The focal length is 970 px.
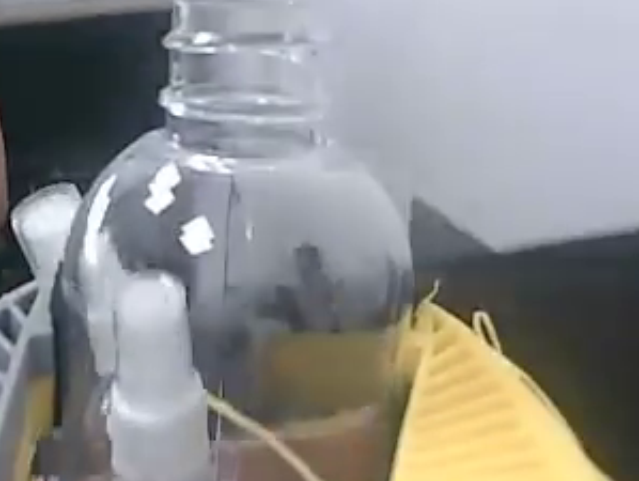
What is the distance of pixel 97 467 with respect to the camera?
4.62 inches

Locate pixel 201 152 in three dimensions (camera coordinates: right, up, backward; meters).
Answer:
(-0.014, 0.010, -0.113)

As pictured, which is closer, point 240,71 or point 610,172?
point 240,71

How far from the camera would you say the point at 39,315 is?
0.12m

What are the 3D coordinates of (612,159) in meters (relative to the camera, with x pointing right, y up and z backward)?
(0.314, 0.091, -1.110)

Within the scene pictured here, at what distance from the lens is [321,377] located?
0.11 metres

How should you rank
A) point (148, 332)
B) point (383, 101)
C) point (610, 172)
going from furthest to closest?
point (383, 101)
point (610, 172)
point (148, 332)

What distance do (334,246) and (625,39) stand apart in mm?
1009

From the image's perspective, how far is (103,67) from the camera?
1.71 metres

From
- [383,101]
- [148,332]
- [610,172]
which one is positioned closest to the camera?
[148,332]

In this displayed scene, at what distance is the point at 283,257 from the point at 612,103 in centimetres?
103.9

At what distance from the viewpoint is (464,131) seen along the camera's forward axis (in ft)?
4.46

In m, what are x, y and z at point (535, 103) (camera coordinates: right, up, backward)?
(0.258, 0.166, -1.209)

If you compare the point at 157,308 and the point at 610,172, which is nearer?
the point at 157,308

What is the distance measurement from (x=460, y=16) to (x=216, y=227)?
4.088ft

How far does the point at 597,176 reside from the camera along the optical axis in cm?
114.0

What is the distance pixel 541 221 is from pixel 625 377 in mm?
819

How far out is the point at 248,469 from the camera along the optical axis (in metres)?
0.11

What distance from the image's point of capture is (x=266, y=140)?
0.369ft

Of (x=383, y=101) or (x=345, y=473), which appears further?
(x=383, y=101)

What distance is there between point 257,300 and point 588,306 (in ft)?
1.39

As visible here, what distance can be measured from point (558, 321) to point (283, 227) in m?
0.40

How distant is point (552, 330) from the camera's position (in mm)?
485
